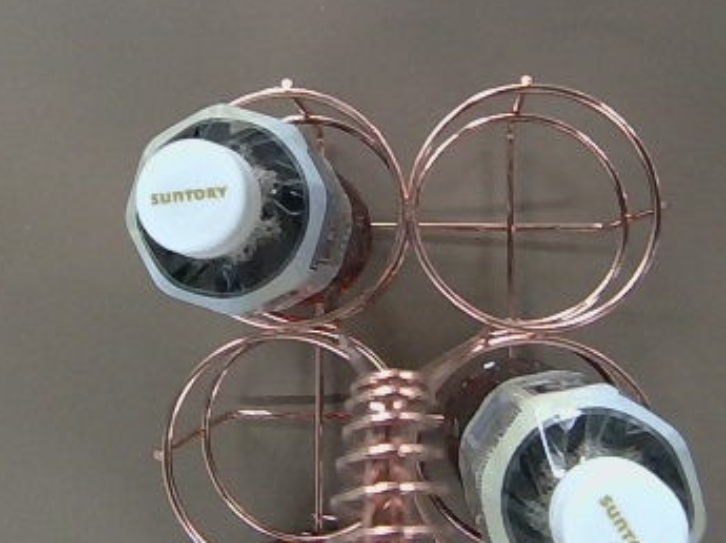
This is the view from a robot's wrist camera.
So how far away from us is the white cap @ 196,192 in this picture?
Looks like 25.1 cm.
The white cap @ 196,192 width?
3.3 cm, roughly.
